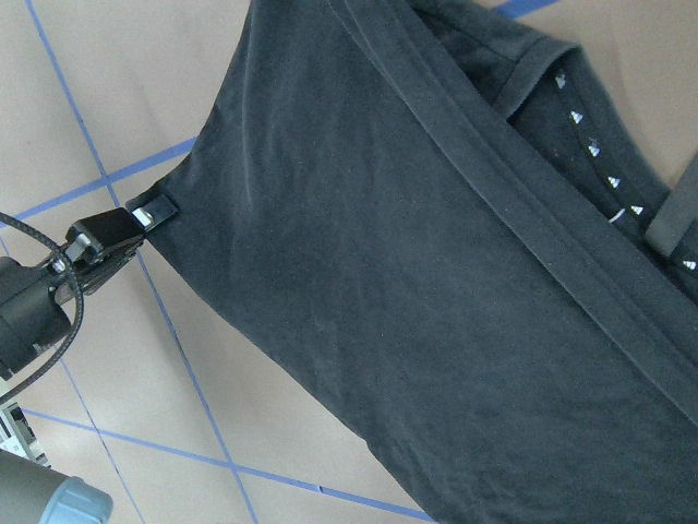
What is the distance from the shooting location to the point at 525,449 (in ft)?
1.236

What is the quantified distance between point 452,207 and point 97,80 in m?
0.399

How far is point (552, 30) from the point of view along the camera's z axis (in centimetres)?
26.5

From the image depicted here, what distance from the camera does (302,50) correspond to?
0.357 metres

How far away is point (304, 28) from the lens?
1.146 feet

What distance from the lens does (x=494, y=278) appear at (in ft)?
1.106

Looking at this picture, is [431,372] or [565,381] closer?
[565,381]

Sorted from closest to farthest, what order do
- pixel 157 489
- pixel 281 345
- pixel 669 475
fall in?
1. pixel 669 475
2. pixel 281 345
3. pixel 157 489

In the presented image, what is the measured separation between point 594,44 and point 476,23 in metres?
0.065

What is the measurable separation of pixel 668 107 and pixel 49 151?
0.651m

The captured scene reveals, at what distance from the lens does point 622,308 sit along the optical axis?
0.295m

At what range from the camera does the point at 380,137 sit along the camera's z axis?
347 millimetres

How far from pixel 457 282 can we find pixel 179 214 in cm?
28.3

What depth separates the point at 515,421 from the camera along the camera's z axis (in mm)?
372

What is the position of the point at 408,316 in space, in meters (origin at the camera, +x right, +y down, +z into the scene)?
(0.045, 0.043, 0.390)

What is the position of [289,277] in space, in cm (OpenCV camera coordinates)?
(-5.4, 1.5, 44.6)

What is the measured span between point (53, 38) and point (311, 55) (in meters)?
0.345

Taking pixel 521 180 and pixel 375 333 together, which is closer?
pixel 521 180

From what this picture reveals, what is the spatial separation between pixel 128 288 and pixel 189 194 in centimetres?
23.4

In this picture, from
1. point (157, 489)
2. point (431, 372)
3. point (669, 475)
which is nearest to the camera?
point (669, 475)

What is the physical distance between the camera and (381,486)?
0.501 meters

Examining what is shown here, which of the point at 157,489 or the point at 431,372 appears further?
the point at 157,489

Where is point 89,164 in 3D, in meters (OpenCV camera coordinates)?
(-0.301, -0.111, 0.582)
